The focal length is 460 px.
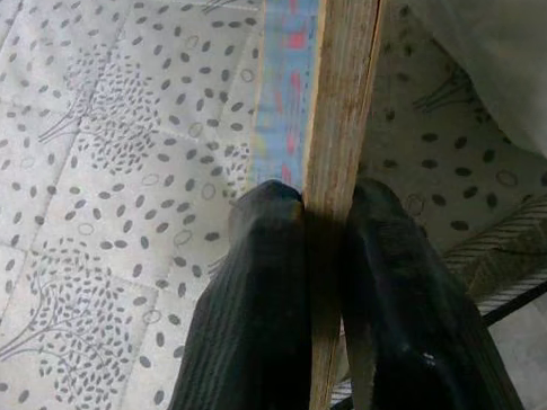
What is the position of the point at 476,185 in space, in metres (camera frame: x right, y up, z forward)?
(0.115, 0.011, 0.256)

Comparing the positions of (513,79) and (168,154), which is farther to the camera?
(168,154)

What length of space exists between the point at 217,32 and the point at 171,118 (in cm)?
6.9

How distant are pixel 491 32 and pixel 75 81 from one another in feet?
0.901

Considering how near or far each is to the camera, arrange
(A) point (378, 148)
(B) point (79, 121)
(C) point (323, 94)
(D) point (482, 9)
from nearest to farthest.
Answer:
1. (C) point (323, 94)
2. (D) point (482, 9)
3. (A) point (378, 148)
4. (B) point (79, 121)

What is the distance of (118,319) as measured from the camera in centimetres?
28.4

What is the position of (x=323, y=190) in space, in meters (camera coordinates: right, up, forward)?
(0.008, 0.002, 0.078)

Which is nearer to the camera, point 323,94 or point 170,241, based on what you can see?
point 323,94

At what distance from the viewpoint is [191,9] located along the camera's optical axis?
318 millimetres

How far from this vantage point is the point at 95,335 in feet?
0.937

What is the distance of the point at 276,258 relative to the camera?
6.7 centimetres

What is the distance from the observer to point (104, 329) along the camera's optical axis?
0.935 feet

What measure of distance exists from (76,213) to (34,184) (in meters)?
0.042

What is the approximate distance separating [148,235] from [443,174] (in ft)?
0.601

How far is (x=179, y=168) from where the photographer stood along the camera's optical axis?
0.295 metres

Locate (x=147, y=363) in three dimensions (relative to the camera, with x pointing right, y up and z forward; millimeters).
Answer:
(-74, -93, 275)

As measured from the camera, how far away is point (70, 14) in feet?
1.119

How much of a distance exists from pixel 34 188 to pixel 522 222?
1.015 feet

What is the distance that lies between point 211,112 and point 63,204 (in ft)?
0.384

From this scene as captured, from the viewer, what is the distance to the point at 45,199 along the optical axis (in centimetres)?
31.2

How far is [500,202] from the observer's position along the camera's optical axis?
25.3cm

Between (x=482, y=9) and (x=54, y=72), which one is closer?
(x=482, y=9)

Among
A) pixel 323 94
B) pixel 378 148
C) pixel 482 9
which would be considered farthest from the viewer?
pixel 378 148
